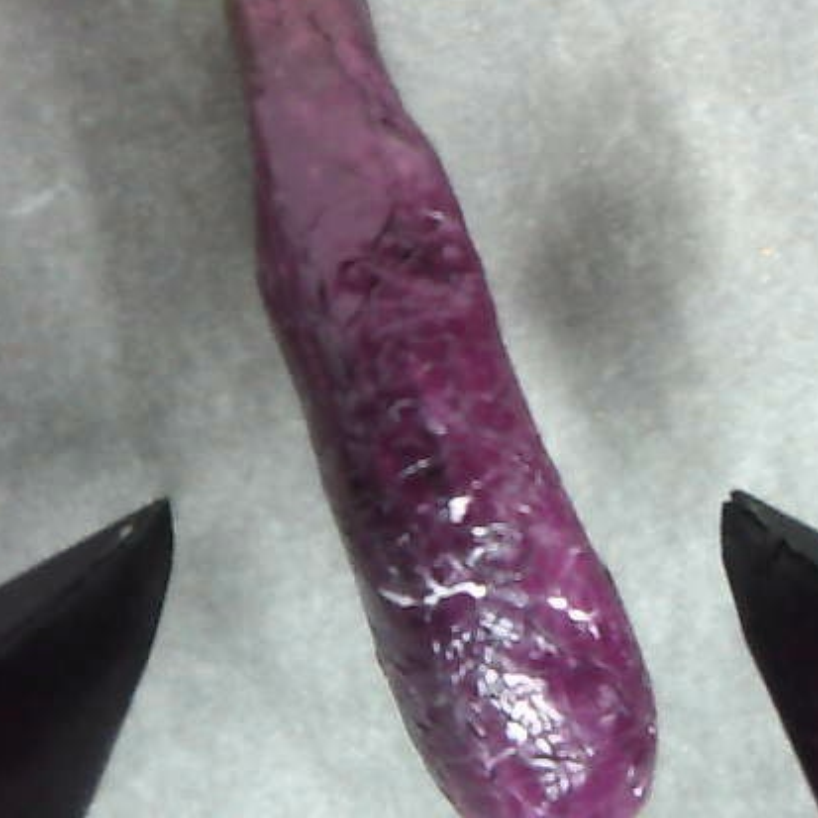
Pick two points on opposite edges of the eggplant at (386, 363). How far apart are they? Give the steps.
Physical span ≈ 3.2 cm
Endpoints: (299, 399), (495, 319)
Span in pixels = sqrt((495 - 299)^2 + (399 - 319)^2) = 212 px
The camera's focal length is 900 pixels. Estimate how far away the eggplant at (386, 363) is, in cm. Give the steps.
Depth = focal length * physical span / span in pixels = 900 * 3.2 / 212 = 13.6 cm
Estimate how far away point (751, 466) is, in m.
0.185
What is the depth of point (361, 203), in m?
0.132
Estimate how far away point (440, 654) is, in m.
0.121
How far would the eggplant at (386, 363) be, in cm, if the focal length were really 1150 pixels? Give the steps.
Depth = focal length * physical span / span in pixels = 1150 * 3.2 / 212 = 17.4 cm
